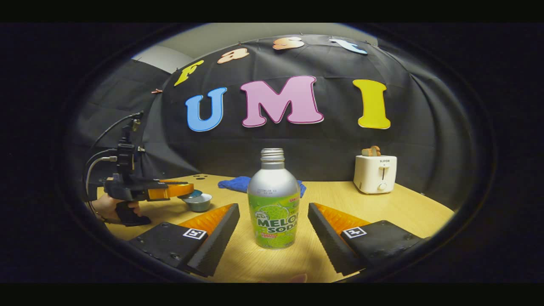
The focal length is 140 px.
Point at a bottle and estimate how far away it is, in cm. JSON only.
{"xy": [273, 199], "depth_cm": 13.8}
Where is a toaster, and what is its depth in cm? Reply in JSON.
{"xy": [375, 173], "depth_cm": 29.3}
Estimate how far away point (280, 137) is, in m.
0.551
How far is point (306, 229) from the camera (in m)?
0.211
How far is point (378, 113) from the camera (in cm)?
39.7
